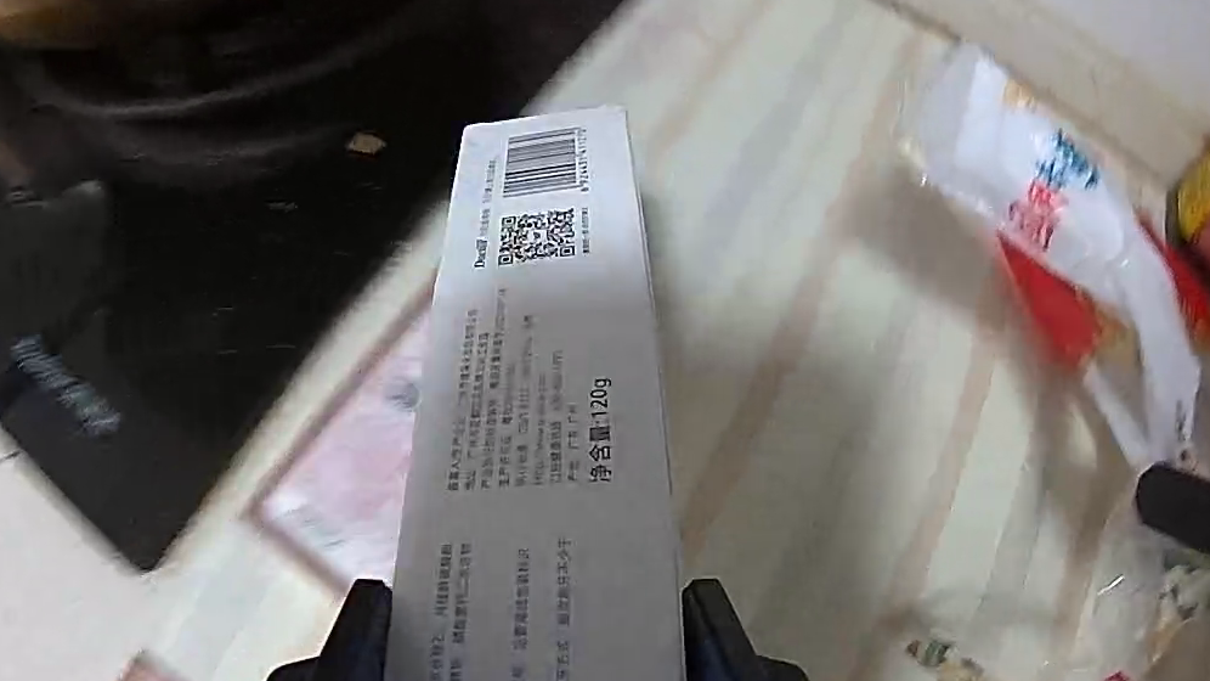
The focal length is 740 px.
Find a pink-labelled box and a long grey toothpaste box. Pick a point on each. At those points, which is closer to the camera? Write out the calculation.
Pink-labelled box: at (348, 476), depth ~ 25.3 cm
Long grey toothpaste box: at (548, 550), depth ~ 12.1 cm
Comparison: 12.1 < 25.3
Answer: long grey toothpaste box
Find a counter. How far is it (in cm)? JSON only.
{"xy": [821, 255], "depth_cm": 29.4}
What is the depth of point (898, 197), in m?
0.306
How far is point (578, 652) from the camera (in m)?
0.108
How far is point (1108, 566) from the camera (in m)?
0.243
